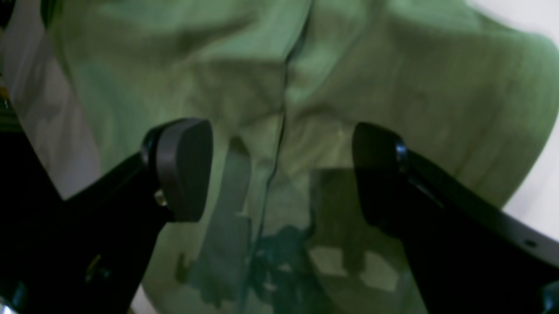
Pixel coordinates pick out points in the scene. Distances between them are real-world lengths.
**Question:** Pixel x=457, y=198 to pixel x=159, y=187, how far? Answer in a sentence.
**Answer:** It comes to 81 mm.

**Question:** I'd like the distance from the camera to pixel x=498, y=230. Tell me briefly.
**Answer:** Depth: 48 mm.

**Question:** Estimate how far from the lens pixel x=160, y=155 is. Answer in a sentence.
**Answer:** Pixel x=160, y=155 sits about 69 mm away.

**Question:** Is the distance from the camera to pixel x=163, y=162 greater than the distance to pixel x=514, y=237? Return a boolean.
**Answer:** True

